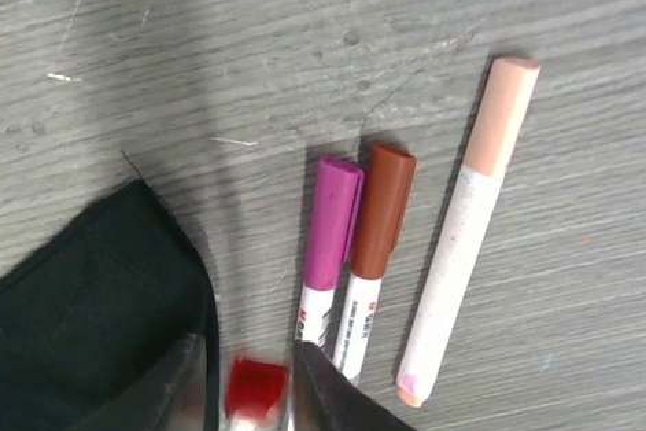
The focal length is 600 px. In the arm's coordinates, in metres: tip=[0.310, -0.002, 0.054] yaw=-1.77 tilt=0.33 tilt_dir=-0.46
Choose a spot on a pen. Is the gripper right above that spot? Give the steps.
Pen: at (512, 70)
Spot straight below the gripper: (233, 264)
Error right in the picture ~ 0.074 m
Error up in the picture ~ 0.060 m
Picture right, in the arm's axes = (cos(yaw), sin(yaw)) = (cos(-1.77), sin(-1.77)) = (-0.198, -0.980)
Picture up, in the arm's axes = (-sin(yaw), cos(yaw)) = (0.980, -0.198)
Move = error right * picture right + error up * picture up = 0.074 * (-0.198, -0.980) + 0.060 * (0.980, -0.198) = (0.044, -0.084) m
New position = tip + move = (0.310, -0.002) + (0.044, -0.084) = (0.354, -0.086) m
Distance to move = sqrt(0.044**2 + (-0.084)**2) = 0.095 m
Lined up (within 0.02 m)? 0.095 >= 0.02, so no
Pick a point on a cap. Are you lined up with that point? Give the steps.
Cap: at (394, 164)
Spot straight below the gripper: (233, 264)
Error right in the picture ~ 0.044 m
Error up in the picture ~ 0.035 m
Picture right, in the arm's axes = (cos(yaw), sin(yaw)) = (cos(-1.77), sin(-1.77)) = (-0.198, -0.980)
Picture up, in the arm's axes = (-sin(yaw), cos(yaw)) = (0.980, -0.198)
Move = error right * picture right + error up * picture up = 0.044 * (-0.198, -0.980) + 0.035 * (0.980, -0.198) = (0.026, -0.050) m
New position = tip + move = (0.310, -0.002) + (0.026, -0.050) = (0.336, -0.052) m
Distance to move = sqrt(0.026**2 + (-0.050)**2) = 0.056 m
Lined up (within 0.02 m)? 0.056 >= 0.02, so no
